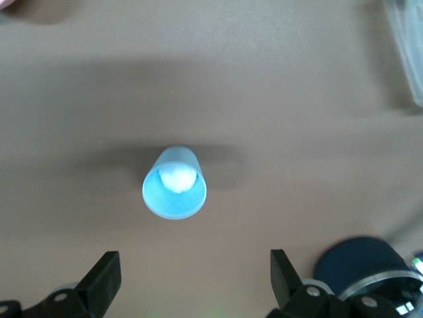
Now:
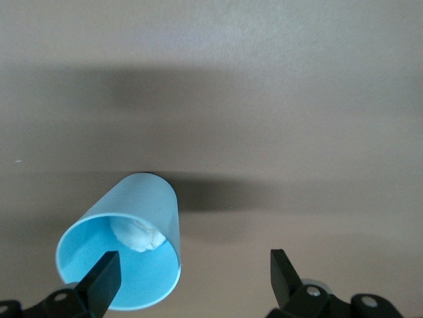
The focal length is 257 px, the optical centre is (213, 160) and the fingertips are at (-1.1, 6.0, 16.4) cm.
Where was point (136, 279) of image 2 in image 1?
[178, 203]
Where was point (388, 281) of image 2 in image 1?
[333, 212]
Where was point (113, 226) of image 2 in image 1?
[162, 177]
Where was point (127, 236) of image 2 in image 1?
[171, 182]
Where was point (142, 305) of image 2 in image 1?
[184, 213]
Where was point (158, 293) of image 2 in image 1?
[194, 205]
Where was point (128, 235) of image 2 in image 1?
[172, 180]
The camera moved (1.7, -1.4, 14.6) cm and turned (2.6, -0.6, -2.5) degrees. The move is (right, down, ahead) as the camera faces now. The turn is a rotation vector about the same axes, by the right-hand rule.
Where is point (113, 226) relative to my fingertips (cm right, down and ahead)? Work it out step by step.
In image 1: (162, 177)
Lens distortion: small
Corrected for the turn = (162, 177) rotated by (-2.6, 0.6, 2.5) degrees = (164, 187)
Disparity in x = 164 − 113 = 51 px
Pixels from centre = 164 − 213 = -49 px
Depth = (focal length × move right − pixels from centre × move ahead) ÷ disparity = (257 × 1.7 − (-49) × 14.6) ÷ 51 = (436.9 − (-715.4)) ÷ 51 = 1152.3 ÷ 51 = 22.6 cm
Right of the camera = (x − centre x) × depth ÷ focal length = (113 − 213) × 22.6 ÷ 257 = -8.8 cm
Down from the camera = (y − centre y) × depth ÷ focal length = (226 − 160) × 22.6 ÷ 257 = 5.8 cm
Offset = (right, down, depth) − fingertips = (-8.8, 5.8, 22.6) − (-1.1, 6.0, 16.4) = (-7.7, -0.2, 6.2) cm
Between the fingers? no
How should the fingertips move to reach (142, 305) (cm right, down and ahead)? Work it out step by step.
In image 1: (184, 213)
Lens distortion: small
Corrected for the turn = (184, 213) rotated by (-2.6, 0.6, 2.5) degrees = (184, 224)
Disparity in y = 224 − 305 = -81 px
Pixels from centre = 224 − 160 = 64 px
Depth = (focal length × move down − pixels from centre × move ahead) ÷ disparity = (257 × (-1.4) − 64 × 14.6) ÷ (-81) = (-359.8 − 934.4) ÷ (-81) = -1294.2 ÷ (-81) = 16.0 cm
Right of the camera = (x − centre x) × depth ÷ focal length = (142 − 213) × 16.0 ÷ 257 = -4.4 cm
Down from the camera = (y − centre y) × depth ÷ focal length = (305 − 160) × 16.0 ÷ 257 = 9.0 cm
Offset = (right, down, depth) − fingertips = (-4.4, 9.0, 16.0) − (-1.1, 6.0, 16.4) = (-3.3, 3.0, -0.4) cm
Between the fingers? no
